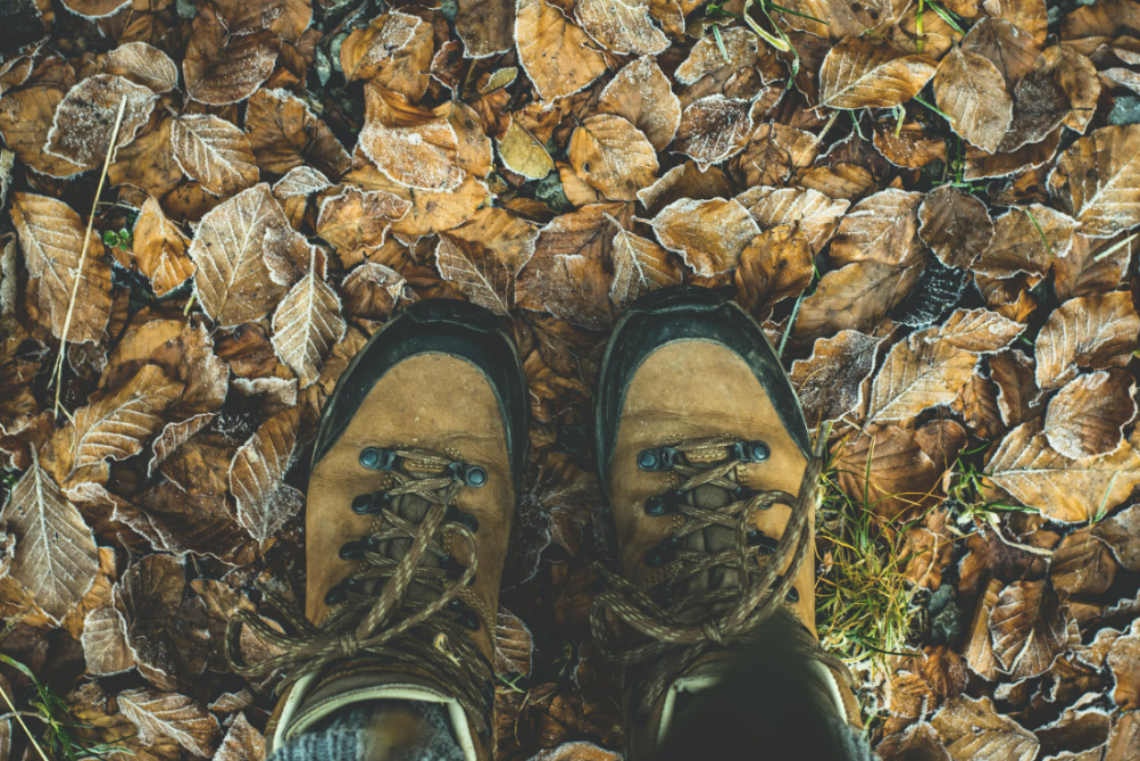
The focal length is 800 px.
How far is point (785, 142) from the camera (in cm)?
43.7
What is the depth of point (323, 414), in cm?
43.5
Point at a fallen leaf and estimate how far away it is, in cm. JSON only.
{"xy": [63, 266], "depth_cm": 42.3}
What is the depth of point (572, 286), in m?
0.440
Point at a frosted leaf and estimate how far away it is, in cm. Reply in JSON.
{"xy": [238, 257], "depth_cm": 42.3}
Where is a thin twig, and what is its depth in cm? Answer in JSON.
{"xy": [86, 247], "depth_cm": 42.4}
